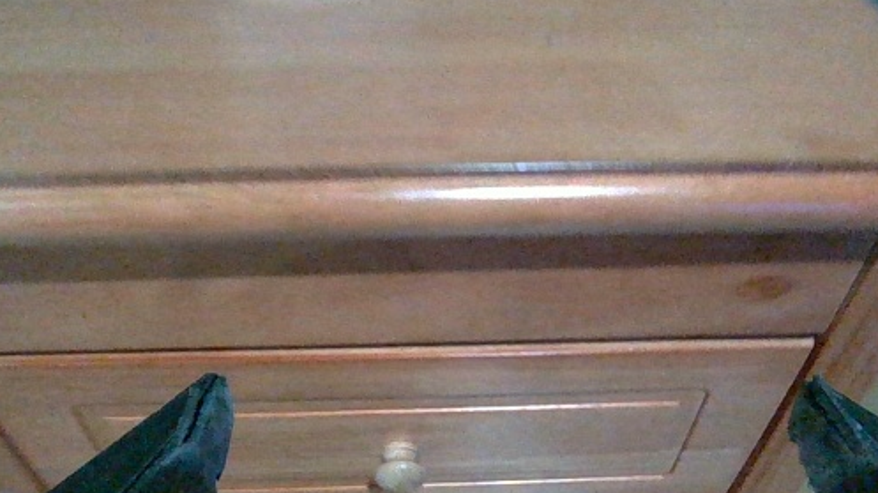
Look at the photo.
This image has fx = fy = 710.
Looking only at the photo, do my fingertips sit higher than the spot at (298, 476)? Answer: yes
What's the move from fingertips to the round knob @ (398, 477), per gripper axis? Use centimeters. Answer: left 3.2 centimetres, down 19.5 centimetres, forward 16.6 centimetres
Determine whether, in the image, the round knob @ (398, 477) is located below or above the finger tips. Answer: below
